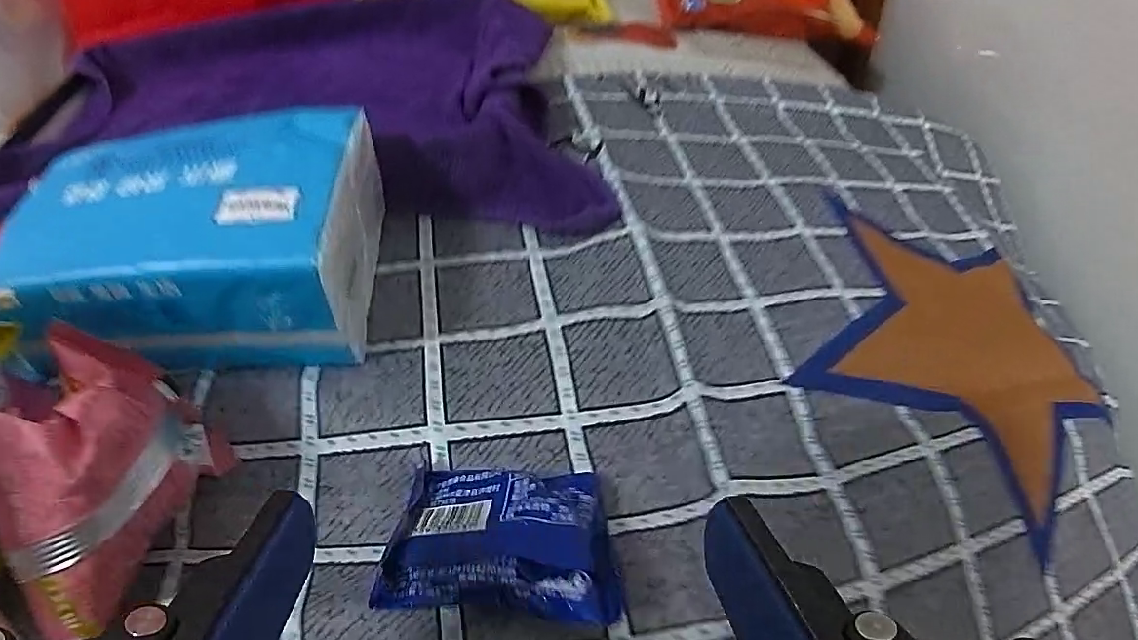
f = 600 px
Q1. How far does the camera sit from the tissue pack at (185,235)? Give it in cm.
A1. 16.4 cm

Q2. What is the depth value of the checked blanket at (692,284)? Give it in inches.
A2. 8.8 in

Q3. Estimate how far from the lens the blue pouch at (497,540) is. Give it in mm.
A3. 142 mm

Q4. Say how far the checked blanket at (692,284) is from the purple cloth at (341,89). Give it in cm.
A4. 23.8 cm

